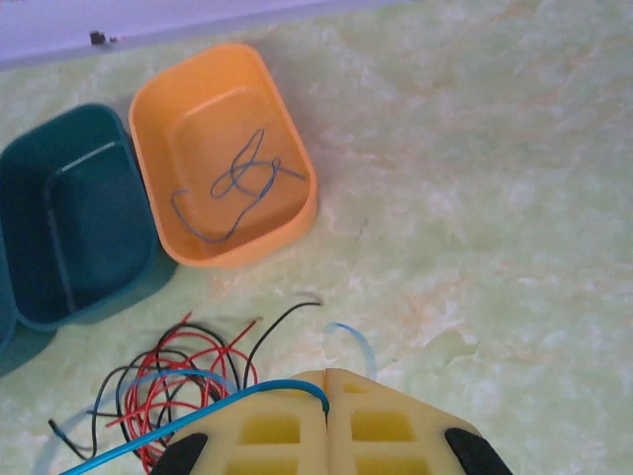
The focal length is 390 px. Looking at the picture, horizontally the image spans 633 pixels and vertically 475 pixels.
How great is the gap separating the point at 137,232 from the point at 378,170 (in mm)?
288

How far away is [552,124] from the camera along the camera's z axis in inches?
15.74

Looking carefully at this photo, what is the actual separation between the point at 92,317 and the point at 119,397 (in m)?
0.090

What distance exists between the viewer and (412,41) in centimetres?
46.4

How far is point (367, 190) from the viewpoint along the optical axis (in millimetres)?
418

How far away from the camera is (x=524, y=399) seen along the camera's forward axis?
1.088 ft

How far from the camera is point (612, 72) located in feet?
1.326

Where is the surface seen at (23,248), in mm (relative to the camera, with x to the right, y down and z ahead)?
(-327, 12, 421)

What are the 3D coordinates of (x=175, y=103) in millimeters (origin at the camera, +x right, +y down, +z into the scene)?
(-174, -164, 465)

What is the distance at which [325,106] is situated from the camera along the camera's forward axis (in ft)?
1.507

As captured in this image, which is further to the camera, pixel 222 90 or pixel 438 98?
pixel 222 90

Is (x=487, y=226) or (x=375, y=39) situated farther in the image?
(x=375, y=39)

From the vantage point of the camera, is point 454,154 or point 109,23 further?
point 109,23

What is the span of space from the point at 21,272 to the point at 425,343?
1.382 ft

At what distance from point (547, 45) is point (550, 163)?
0.487 feet

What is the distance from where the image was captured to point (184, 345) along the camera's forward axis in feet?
1.327

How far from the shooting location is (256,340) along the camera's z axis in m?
0.392

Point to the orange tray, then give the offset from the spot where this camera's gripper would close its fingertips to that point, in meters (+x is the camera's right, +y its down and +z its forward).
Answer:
(213, 100), offset (-0.135, -0.209, 0.389)
